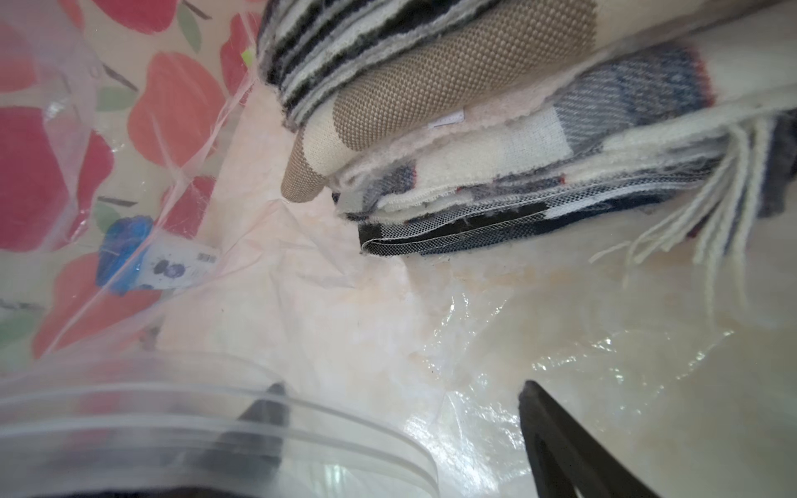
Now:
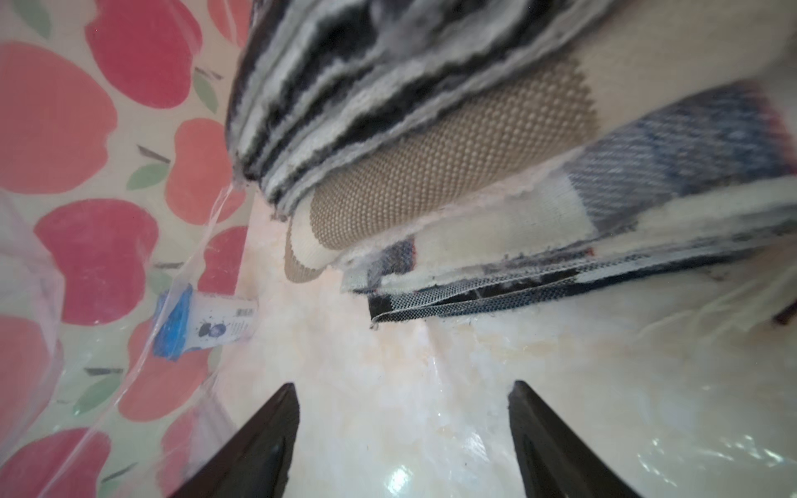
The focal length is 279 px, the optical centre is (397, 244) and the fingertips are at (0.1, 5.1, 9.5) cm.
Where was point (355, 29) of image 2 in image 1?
out of view
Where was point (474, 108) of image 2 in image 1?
[507, 5]
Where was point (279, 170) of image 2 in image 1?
[312, 62]
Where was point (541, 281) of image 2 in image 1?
[518, 212]
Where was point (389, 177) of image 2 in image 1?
[424, 66]
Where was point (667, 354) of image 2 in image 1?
[607, 276]
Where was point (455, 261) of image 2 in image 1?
[454, 178]
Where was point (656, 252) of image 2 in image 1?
[609, 186]
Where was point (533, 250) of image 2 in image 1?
[521, 169]
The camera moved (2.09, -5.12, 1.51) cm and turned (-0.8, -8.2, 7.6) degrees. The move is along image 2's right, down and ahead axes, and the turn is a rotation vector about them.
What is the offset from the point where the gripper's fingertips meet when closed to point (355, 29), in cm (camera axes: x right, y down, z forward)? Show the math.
In image 1: out of view, so can't triangulate
Depth ≈ 7.3 cm
Right of the camera ≈ -1.1 cm
Down from the camera ≈ -5.2 cm
Offset = (right, down, depth) - fingertips = (-1.1, -5.2, 7.3) - (0.1, 5.1, 9.5) = (-1.2, -10.3, -2.2) cm
Between the fingers? no
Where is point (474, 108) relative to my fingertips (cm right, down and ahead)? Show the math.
In image 1: (507, 5)
Lens distortion: small
Without the rotation = (507, 5) rotated by (0.8, 8.2, -7.6) degrees = (521, -33)
Disparity in y = -33 - 108 = -141 px
Pixels from centre = -33 - 244 = -277 px
Depth = (focal length × move down - pixels from centre × move ahead) / disparity = (279 × (-5.12) - (-277) × 1.51) / (-141) = (-1428.48 - (-418.27)) / (-141) = -1010.21 / (-141) = 7.2 cm
Right of the camera ≈ 2.0 cm
Down from the camera ≈ -3.3 cm
Offset = (right, down, depth) - fingertips = (2.0, -3.3, 7.2) - (0.1, 5.1, 9.5) = (1.9, -8.4, -2.3) cm
Between the fingers? no
